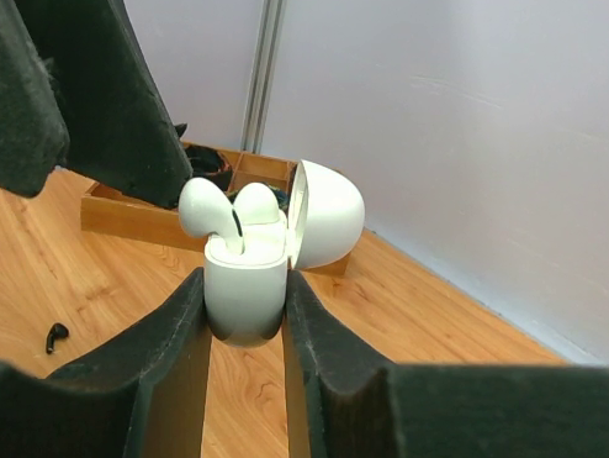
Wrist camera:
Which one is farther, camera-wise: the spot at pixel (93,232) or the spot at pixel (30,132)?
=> spot at pixel (93,232)
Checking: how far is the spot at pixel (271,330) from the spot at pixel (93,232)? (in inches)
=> 21.6
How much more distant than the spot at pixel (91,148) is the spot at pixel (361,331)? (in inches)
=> 16.2
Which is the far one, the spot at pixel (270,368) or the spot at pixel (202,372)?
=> spot at pixel (270,368)
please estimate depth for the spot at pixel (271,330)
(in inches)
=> 4.7
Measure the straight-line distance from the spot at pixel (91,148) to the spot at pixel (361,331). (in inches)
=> 17.8
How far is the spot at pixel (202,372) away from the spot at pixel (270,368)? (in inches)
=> 14.3
